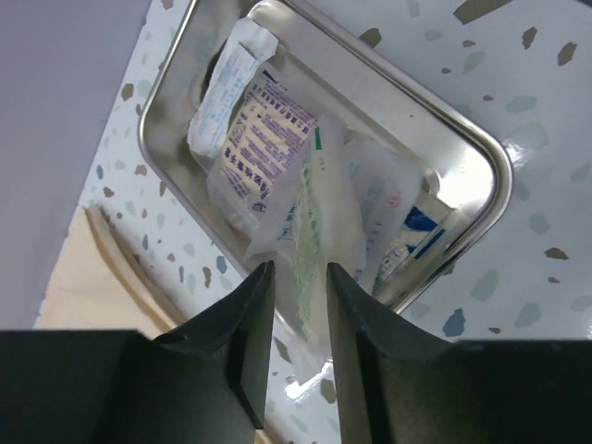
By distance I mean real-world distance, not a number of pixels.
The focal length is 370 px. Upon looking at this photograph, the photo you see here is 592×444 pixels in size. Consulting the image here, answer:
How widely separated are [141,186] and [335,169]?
253 mm

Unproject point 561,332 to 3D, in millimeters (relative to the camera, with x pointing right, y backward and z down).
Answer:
(139, -193, 56)

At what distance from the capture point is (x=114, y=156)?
378mm

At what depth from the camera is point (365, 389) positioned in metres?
0.069

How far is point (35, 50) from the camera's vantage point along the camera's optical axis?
0.971 feet

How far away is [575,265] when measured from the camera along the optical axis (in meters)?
0.188

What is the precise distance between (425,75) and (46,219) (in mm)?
425

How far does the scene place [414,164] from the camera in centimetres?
22.0

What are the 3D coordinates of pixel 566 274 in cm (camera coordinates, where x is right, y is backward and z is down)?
(13.9, -19.0, 2.5)

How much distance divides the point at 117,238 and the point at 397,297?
12.11 inches

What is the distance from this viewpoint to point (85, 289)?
412 millimetres

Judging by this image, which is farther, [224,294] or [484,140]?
[224,294]

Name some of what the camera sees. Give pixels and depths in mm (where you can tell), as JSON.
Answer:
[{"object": "green-and-white sachet", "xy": [318, 213], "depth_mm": 170}, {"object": "steel tray", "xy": [401, 93]}]

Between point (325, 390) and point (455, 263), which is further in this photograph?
point (325, 390)

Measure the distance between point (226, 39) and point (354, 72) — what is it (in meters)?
0.112

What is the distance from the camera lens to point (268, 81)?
24.8 cm

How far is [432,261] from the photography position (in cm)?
21.1

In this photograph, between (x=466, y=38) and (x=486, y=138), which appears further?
(x=466, y=38)
